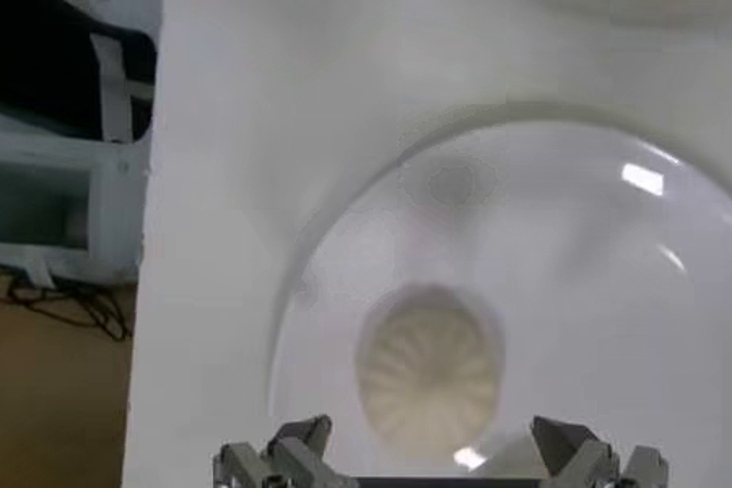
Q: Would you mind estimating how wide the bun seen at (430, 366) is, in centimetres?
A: approx. 7.9 centimetres
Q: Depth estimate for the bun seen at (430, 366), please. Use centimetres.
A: approx. 27.3 centimetres
